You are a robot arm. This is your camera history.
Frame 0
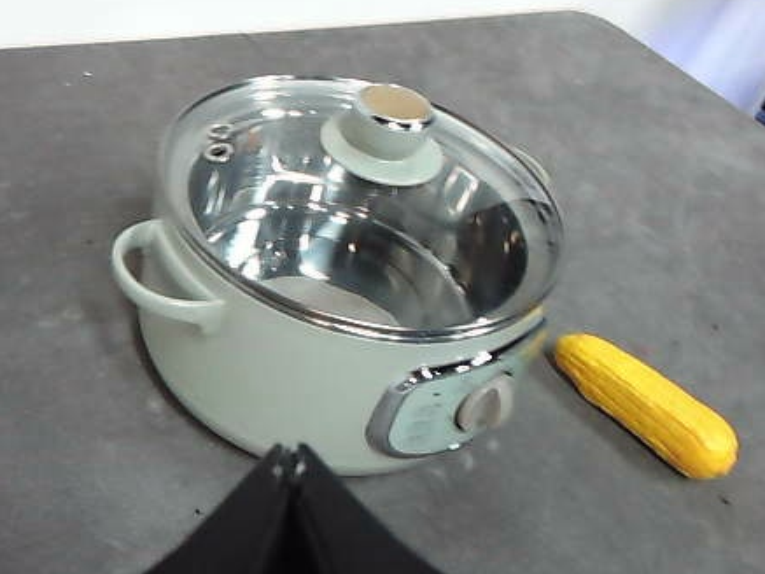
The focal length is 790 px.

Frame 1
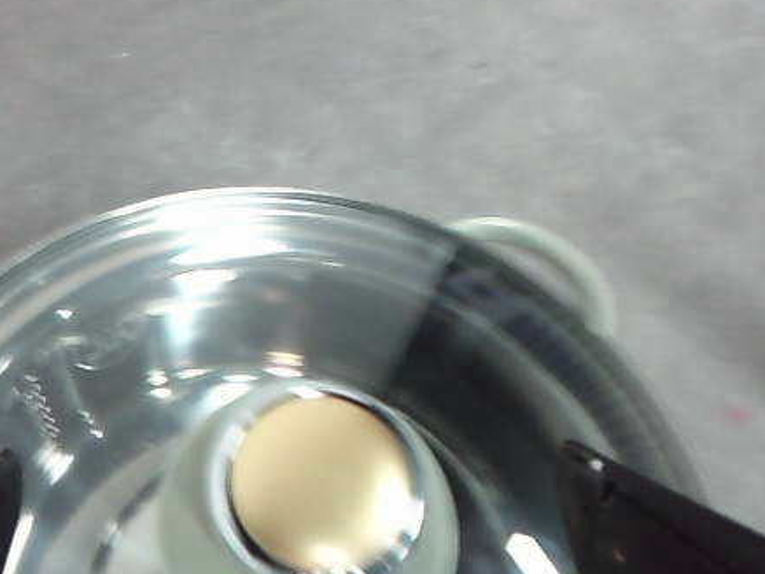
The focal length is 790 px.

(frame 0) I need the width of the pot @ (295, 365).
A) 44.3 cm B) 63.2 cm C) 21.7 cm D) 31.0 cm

C

